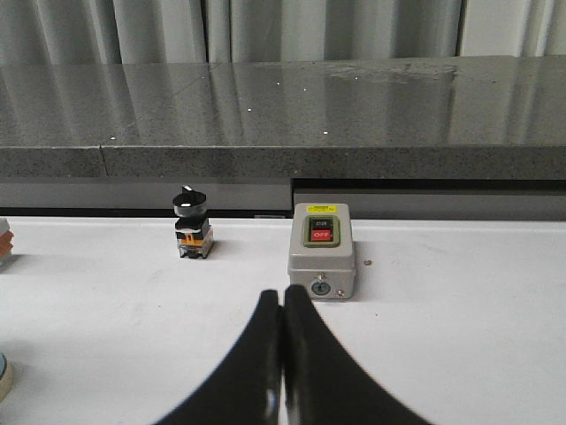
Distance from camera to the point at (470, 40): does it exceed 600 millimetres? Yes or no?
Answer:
yes
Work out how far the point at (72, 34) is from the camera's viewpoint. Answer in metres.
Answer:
The camera is 1.100 metres from the point at (72, 34).
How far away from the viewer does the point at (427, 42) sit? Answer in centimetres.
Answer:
About 104.3 centimetres.
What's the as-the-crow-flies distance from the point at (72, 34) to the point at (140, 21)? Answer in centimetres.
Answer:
Close to 18.6 centimetres.
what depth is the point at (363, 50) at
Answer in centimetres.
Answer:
The point at (363, 50) sits about 107.6 centimetres away.
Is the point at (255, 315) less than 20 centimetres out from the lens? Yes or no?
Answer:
yes
